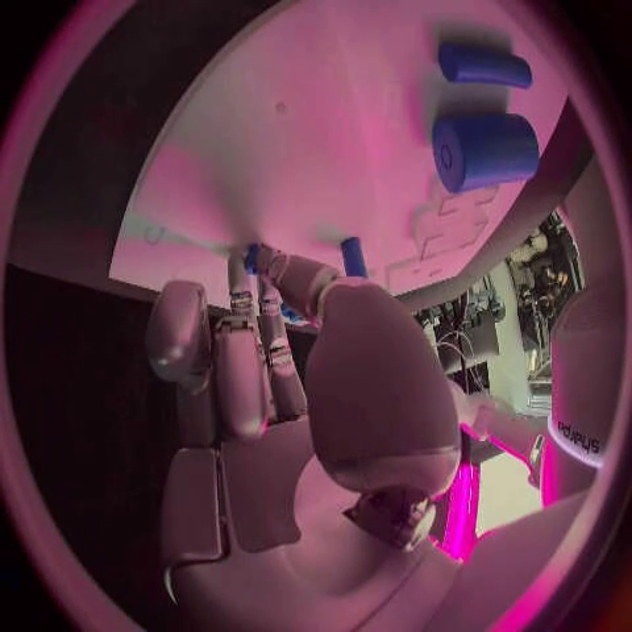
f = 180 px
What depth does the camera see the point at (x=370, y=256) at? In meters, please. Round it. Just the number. 0.18
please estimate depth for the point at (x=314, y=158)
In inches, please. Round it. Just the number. 3
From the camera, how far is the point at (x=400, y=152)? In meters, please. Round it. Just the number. 0.08
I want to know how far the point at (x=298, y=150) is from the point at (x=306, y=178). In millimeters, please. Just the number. 16
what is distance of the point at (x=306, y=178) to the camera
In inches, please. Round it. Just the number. 3
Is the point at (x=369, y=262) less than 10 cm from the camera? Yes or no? no
